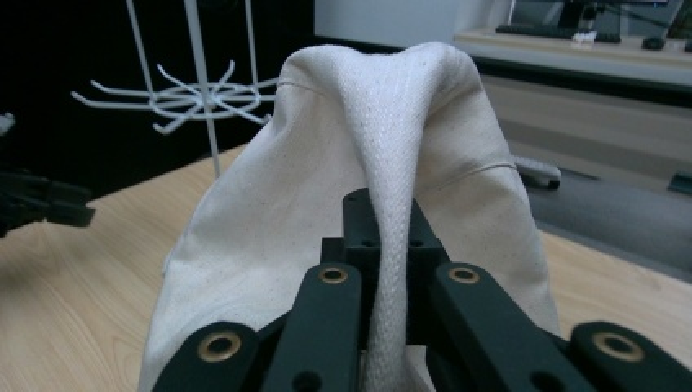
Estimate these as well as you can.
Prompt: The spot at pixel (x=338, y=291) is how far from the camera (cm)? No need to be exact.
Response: 7cm

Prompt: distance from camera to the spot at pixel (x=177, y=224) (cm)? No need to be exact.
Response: 51cm

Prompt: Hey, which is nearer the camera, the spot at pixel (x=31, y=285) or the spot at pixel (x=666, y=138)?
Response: the spot at pixel (x=31, y=285)

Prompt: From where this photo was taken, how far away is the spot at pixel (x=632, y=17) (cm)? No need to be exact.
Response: 144cm

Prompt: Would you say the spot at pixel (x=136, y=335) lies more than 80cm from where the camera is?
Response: no

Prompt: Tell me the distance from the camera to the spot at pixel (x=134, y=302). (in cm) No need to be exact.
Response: 38cm

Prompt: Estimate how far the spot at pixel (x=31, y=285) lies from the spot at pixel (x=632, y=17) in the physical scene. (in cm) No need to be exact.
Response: 203cm

